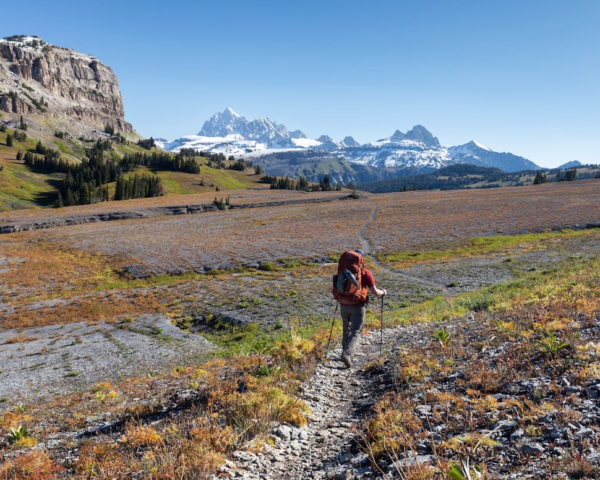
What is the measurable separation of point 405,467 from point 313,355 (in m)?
5.66

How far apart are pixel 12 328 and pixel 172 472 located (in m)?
21.9

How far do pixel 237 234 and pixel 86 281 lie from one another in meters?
23.5

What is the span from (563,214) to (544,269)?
35.9 meters

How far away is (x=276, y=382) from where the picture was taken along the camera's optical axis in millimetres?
8414

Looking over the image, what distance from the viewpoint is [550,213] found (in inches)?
2180

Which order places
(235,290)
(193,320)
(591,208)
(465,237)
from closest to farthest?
(193,320) < (235,290) < (465,237) < (591,208)

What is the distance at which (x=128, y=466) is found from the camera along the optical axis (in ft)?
18.3

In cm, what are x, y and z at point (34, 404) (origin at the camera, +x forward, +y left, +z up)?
(1070, 822, -509)

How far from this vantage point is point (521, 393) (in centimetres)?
622

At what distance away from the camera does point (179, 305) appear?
22.9m

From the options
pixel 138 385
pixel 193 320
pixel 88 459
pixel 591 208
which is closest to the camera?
pixel 88 459

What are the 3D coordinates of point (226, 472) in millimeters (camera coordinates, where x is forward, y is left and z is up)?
(5270, 1128, -3555)

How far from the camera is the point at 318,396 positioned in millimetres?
8047

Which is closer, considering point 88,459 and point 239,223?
point 88,459

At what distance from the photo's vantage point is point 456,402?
635cm

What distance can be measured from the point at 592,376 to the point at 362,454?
14.4 feet

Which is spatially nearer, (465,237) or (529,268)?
(529,268)

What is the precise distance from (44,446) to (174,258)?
108ft

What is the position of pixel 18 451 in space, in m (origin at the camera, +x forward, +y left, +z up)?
(6.66, 5.43, -4.07)

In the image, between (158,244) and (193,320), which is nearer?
(193,320)

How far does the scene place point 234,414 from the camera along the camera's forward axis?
6973 millimetres

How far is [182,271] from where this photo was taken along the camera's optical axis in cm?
3366
